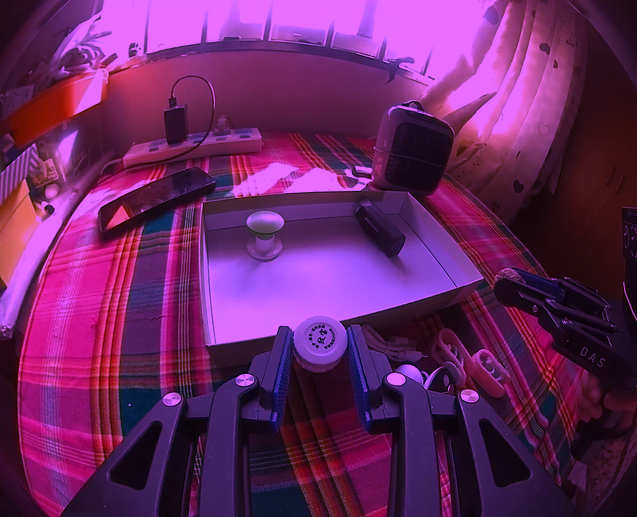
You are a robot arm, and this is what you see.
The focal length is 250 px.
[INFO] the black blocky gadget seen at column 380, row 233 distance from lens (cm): 23.9
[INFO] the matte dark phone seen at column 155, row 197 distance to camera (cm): 24.1
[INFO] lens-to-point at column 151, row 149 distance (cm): 30.5
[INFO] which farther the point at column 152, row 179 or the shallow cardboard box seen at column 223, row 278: point at column 152, row 179
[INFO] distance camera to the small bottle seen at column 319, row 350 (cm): 11.0
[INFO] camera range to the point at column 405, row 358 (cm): 15.7
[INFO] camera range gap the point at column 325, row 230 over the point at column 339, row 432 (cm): 12.4
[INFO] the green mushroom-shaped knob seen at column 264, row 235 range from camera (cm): 19.5
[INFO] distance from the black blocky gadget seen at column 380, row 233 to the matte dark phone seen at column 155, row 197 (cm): 26.6
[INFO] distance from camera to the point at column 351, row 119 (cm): 51.8
